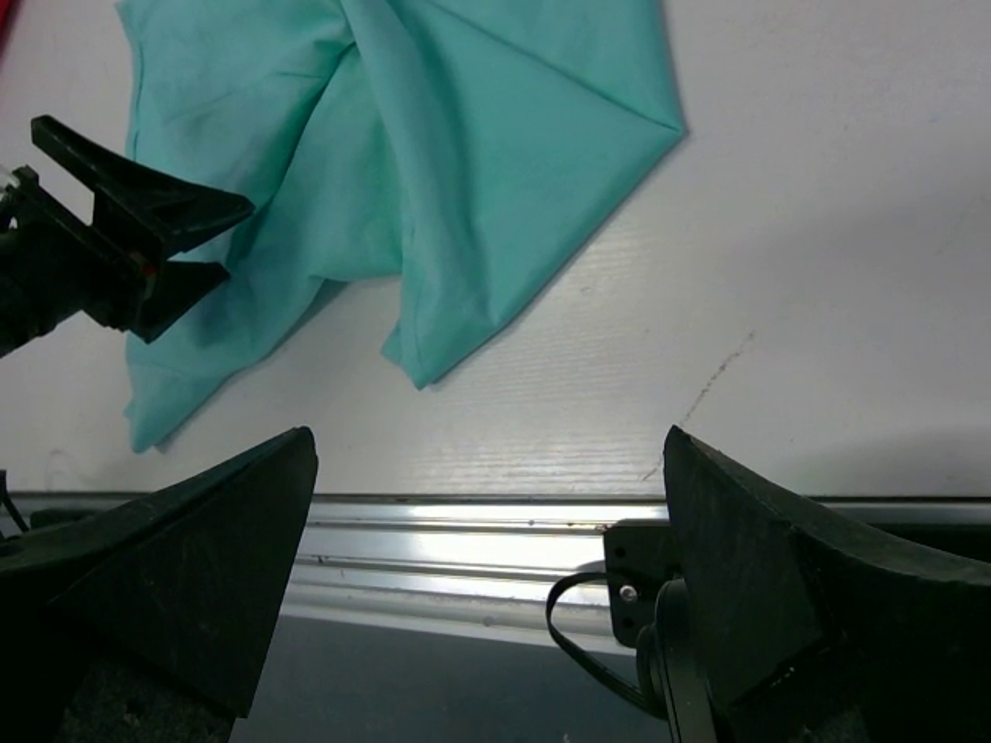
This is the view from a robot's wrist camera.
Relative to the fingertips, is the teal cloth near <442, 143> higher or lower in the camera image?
higher
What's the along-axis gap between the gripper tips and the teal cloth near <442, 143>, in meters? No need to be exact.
~0.27 m
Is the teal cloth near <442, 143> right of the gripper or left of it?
left
